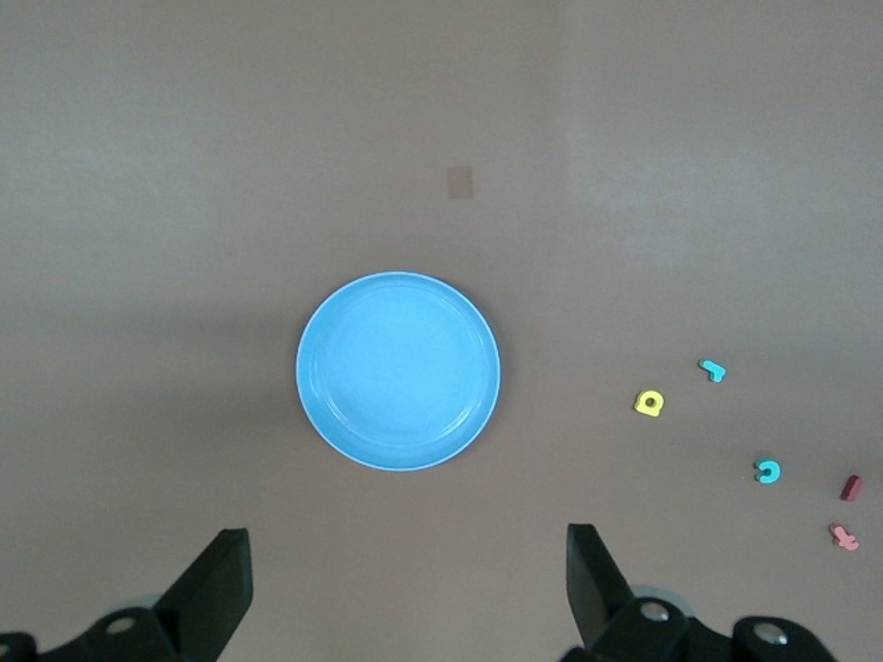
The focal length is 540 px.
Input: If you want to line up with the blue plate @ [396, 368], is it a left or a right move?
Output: It's left for the blue plate @ [396, 368].
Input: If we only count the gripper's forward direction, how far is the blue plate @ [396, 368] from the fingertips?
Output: Roughly 37.6 centimeters ahead of the tips.
